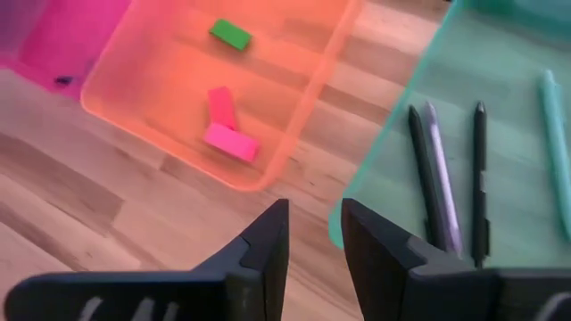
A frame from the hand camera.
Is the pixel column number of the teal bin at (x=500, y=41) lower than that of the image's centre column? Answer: No.
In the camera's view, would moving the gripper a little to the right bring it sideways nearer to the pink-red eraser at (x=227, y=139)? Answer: No.
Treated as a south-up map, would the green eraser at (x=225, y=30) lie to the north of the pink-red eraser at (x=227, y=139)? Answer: No.
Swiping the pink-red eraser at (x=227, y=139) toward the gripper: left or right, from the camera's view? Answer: Right.
